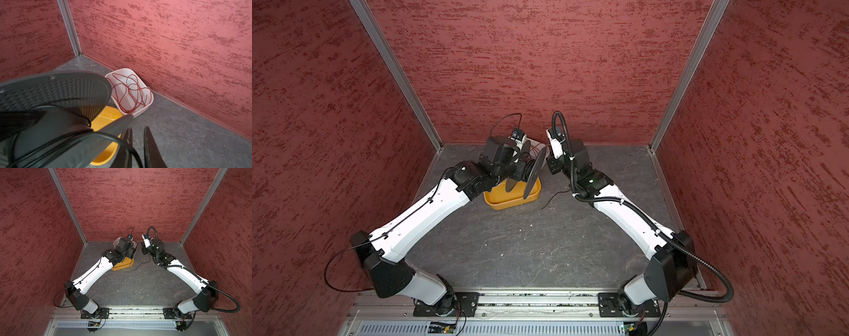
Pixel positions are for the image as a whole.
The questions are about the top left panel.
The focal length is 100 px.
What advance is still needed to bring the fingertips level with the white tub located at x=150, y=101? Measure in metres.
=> 0.272
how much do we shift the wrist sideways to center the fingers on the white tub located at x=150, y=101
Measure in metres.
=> 0.061 right
